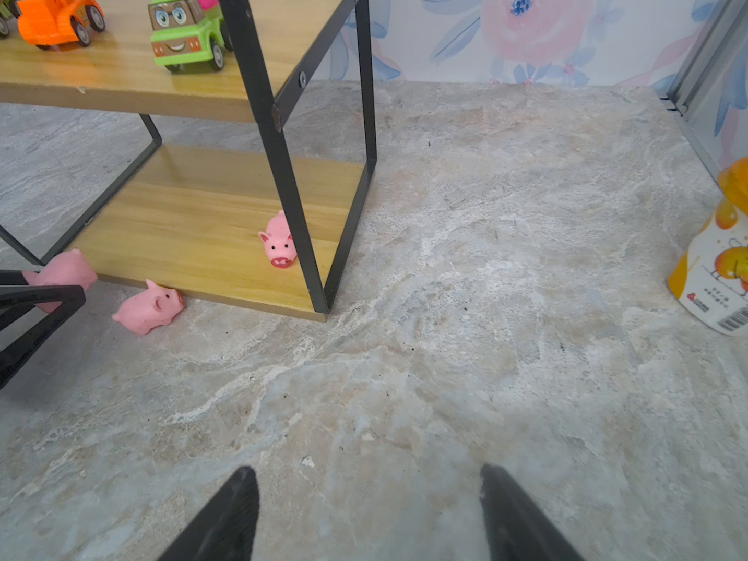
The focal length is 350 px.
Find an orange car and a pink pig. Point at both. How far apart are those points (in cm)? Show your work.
Orange car: pixel (60, 10), depth ≈ 20.2 cm
Pink pig: pixel (150, 310), depth ≈ 28.7 cm
Offset in the image plane ≈ 16.8 cm
Depth offset = 28.7 - 20.2 = 8.5 cm
Straight-line distance = sqrt(offset in the image plane^2 + depth offset^2) = sqrt(16.8^2 + 8.5^2) = 18.8 cm
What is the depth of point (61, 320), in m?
0.27
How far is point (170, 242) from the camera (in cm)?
34.8
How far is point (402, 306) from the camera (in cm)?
30.5
